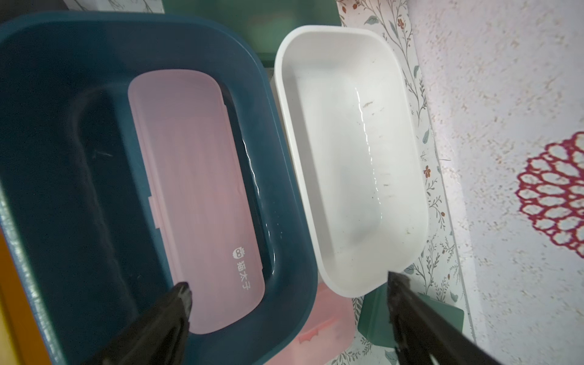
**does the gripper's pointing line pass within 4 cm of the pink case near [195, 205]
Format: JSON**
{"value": false}

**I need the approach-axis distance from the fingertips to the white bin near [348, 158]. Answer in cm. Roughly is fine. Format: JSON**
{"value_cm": 20}

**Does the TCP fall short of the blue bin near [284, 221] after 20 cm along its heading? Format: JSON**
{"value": false}

